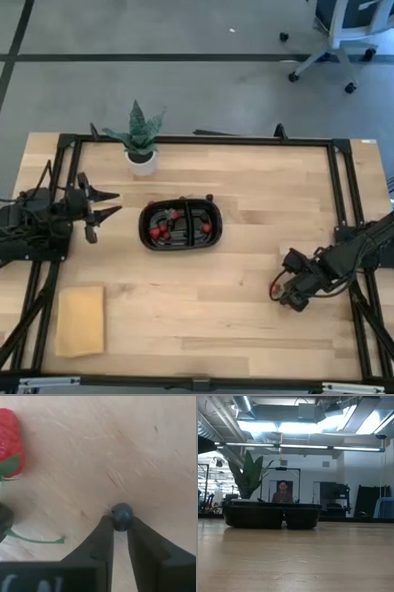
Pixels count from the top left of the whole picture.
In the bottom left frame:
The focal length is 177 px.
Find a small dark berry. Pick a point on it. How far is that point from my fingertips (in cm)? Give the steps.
Where the fingertips would meet: at (124, 523), depth ~ 10.9 cm
Small dark berry: at (122, 515), depth ~ 10.1 cm
Ahead = object depth - fingertip depth = 10.1 - 10.9 = -0.8 cm
Right of the fingertips ~ -0.2 cm
Down from the fingertips ~ -0.6 cm
Distance = sqrt(ahead**2 + right**2 + down**2) = sqrt((-0.8)**2 + (-0.2)**2 + (-0.6)**2) = 1.0 cm
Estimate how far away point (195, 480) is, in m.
0.10
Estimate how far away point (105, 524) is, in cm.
8.6
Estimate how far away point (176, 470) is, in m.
0.10
